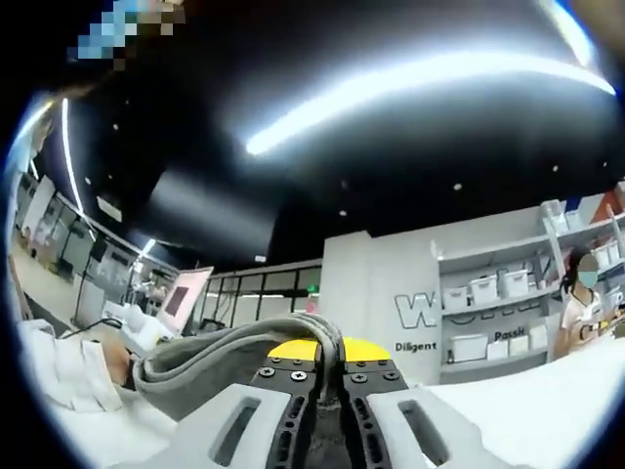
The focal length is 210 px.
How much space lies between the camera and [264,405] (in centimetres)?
4.9

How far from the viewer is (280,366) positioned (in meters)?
0.074

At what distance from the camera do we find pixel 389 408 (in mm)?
47
